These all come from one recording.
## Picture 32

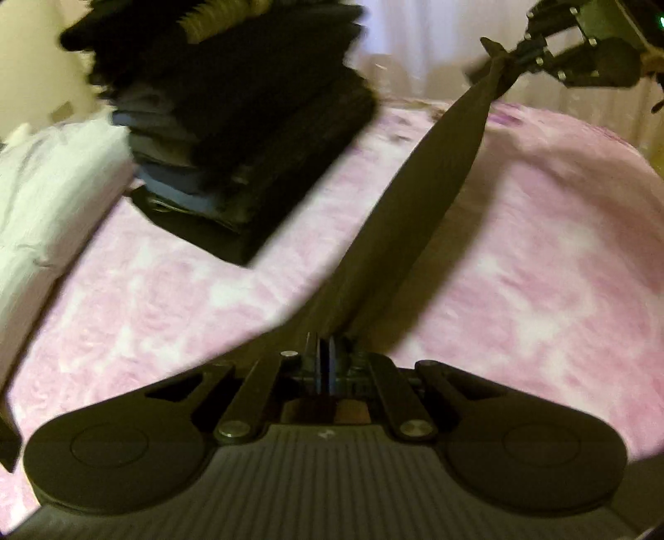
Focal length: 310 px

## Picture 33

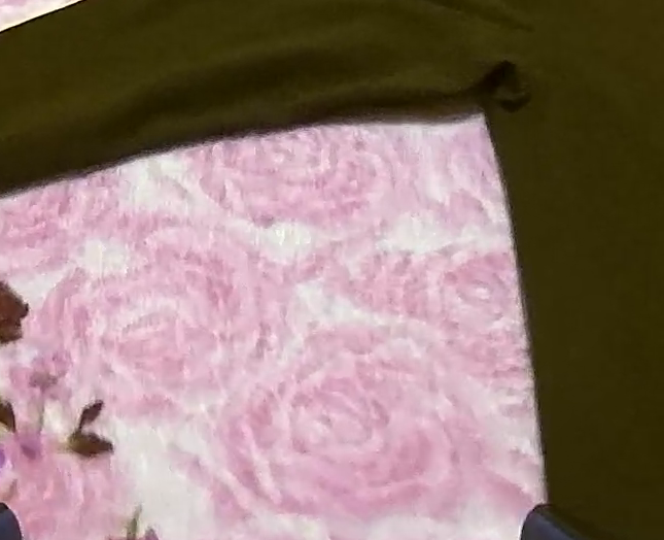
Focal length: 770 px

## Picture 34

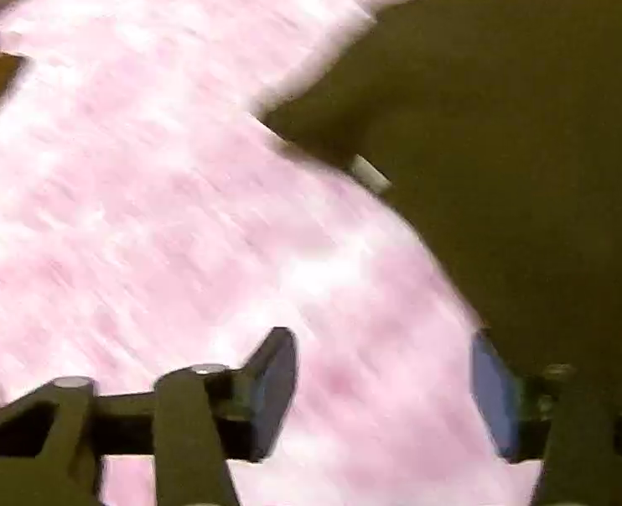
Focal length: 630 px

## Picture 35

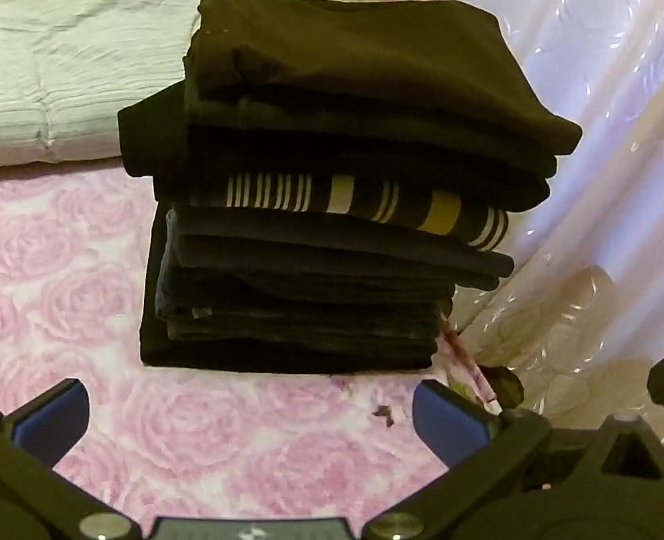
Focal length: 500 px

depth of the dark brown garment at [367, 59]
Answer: 0.370 m
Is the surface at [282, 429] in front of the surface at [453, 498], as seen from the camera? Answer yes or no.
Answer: no
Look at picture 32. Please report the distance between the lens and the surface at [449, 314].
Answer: 0.197 m
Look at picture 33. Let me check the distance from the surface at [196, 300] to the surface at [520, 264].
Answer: 0.170 m
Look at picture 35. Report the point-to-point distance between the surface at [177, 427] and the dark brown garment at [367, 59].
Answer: 0.425 m
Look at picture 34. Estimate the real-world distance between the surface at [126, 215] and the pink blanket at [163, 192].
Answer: 0.027 m
